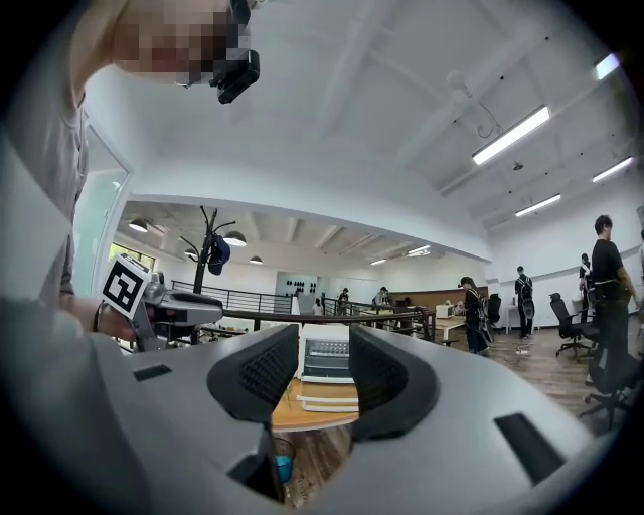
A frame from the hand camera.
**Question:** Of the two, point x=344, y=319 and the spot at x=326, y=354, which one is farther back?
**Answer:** Point x=344, y=319

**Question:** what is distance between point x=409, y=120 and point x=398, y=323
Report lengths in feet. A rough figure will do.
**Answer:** Approx. 13 feet

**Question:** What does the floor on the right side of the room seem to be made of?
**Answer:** It seems to be made of wood or wood-look planks.

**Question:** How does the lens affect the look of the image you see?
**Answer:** It's a wide fisheye view, with curved distortion and dark corners.

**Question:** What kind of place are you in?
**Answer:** You are in a large, open indoor workspace with white walls and several people standing around.

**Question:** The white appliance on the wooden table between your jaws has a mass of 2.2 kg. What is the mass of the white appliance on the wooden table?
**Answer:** 2.2 kg

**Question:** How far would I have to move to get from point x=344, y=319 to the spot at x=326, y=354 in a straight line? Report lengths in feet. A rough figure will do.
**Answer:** Approx. 3 feet

